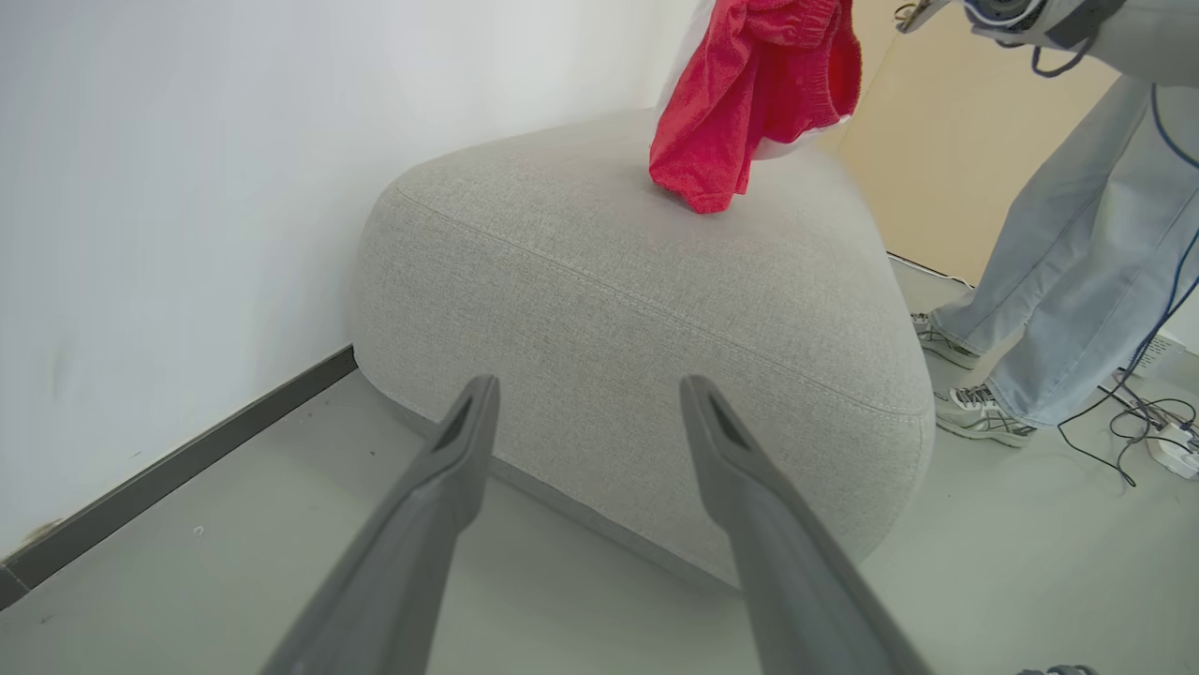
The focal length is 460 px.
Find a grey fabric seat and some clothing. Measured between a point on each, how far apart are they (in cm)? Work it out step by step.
Grey fabric seat: pixel (547, 275), depth ≈ 37.4 cm
Clothing: pixel (1101, 226), depth ≈ 71.1 cm
Difference across the image ≈ 87.9 cm
Depth difference = 71.1 - 37.4 = 33.7 cm
Total distance = √(difference across the image² + depth difference²) = √(87.9² + 33.7²) = 94.1 cm
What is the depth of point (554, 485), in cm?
43.8
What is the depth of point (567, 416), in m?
0.392
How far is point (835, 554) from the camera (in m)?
0.064
